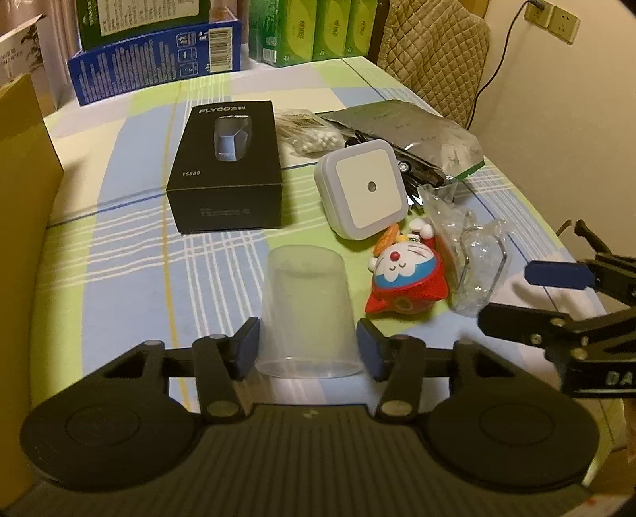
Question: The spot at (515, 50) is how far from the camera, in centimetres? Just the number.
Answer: 54.1

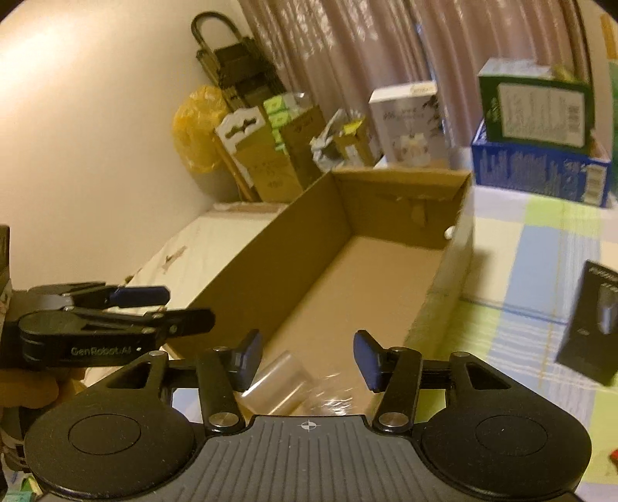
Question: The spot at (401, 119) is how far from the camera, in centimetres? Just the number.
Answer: 48.0

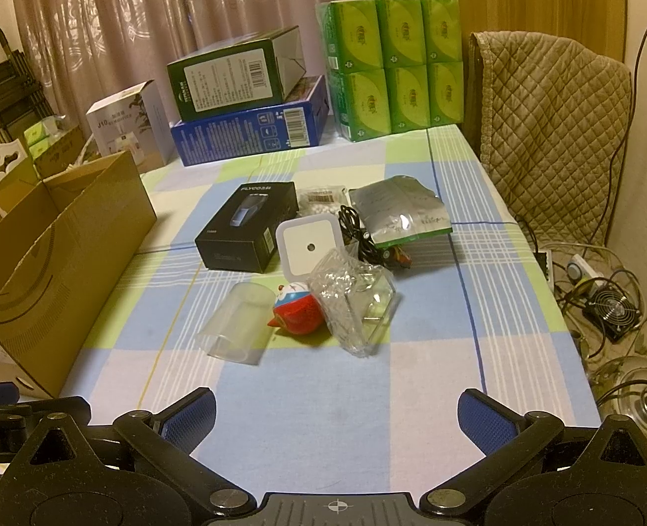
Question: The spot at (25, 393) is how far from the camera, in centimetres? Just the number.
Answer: 30.4

